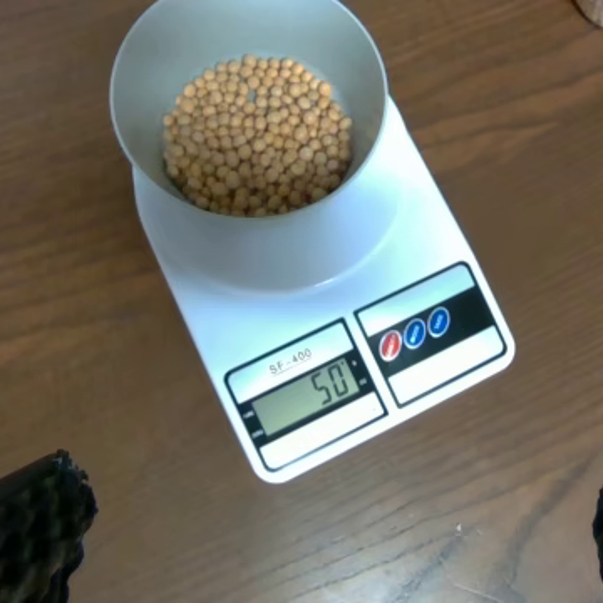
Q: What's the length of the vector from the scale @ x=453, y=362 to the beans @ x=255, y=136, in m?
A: 0.15 m
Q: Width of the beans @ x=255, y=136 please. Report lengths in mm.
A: 93 mm
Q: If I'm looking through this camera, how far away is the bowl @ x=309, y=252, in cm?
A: 27 cm
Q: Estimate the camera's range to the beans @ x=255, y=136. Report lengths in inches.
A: 11 in
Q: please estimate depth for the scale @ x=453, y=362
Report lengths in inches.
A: 11 in
